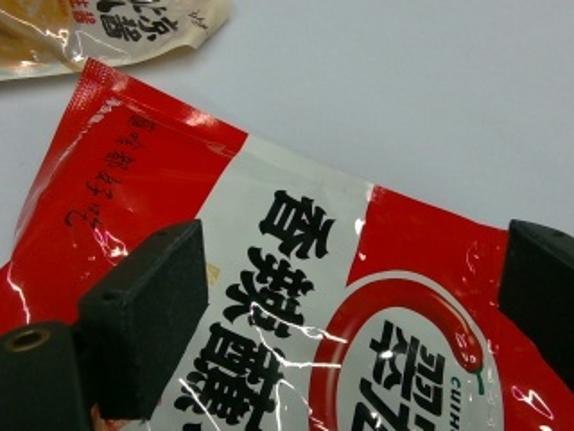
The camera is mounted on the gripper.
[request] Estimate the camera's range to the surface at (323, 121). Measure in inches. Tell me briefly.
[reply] From the lens, the surface at (323, 121) is about 7.3 in away.
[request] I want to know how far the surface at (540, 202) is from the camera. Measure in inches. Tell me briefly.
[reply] The surface at (540, 202) lies at roughly 7.0 in from the camera.
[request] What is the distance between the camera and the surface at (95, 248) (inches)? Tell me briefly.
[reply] In camera coordinates, the surface at (95, 248) has a depth of 4.6 in.
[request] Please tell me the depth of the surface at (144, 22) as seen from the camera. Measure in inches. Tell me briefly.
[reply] The estimated depth of the surface at (144, 22) from the camera is 7.7 in.
